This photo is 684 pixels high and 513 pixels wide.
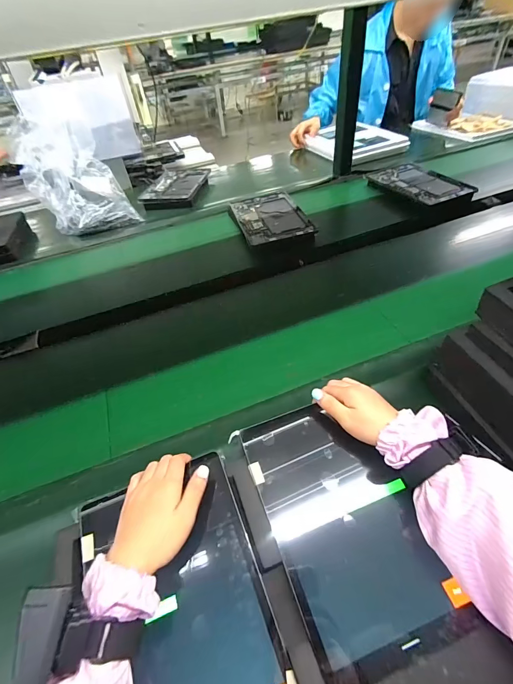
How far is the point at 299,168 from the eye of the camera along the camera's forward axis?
1333 mm

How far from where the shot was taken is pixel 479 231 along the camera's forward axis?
0.911 m

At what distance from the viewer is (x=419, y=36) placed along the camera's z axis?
1264 millimetres

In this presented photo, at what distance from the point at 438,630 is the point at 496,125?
1.602 metres

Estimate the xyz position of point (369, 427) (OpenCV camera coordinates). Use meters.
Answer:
(0.126, 0.095, 0.368)

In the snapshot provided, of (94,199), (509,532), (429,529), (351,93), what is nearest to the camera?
(509,532)

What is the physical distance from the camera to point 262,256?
79.3 centimetres

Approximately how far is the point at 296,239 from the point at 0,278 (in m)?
0.727

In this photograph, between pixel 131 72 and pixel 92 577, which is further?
pixel 131 72

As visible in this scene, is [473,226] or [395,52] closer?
[473,226]

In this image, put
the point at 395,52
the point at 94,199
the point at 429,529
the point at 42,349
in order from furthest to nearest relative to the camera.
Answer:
1. the point at 395,52
2. the point at 94,199
3. the point at 42,349
4. the point at 429,529

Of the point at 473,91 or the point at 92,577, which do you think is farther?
the point at 473,91

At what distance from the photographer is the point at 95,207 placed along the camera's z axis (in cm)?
92.8

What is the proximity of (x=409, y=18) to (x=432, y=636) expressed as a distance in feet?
5.929

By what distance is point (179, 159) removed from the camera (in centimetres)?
126.7

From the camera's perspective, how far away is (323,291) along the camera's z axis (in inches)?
33.03

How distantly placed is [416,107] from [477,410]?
4.811ft

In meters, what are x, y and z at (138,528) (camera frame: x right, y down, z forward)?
(-0.111, 0.176, 0.312)

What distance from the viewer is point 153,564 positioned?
0.299 m

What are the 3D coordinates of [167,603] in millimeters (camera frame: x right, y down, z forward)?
(-85, 248, 313)

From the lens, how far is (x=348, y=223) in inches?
43.08

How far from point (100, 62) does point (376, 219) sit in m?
0.946

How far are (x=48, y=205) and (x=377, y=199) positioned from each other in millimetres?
943
